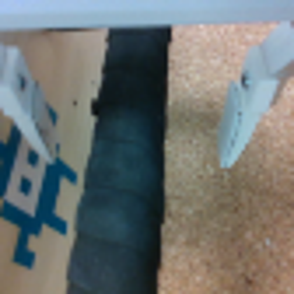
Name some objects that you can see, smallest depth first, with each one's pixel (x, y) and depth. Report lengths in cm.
light wooden board: [64, 64], 24.1 cm
light wooden board: [225, 232], 26.4 cm

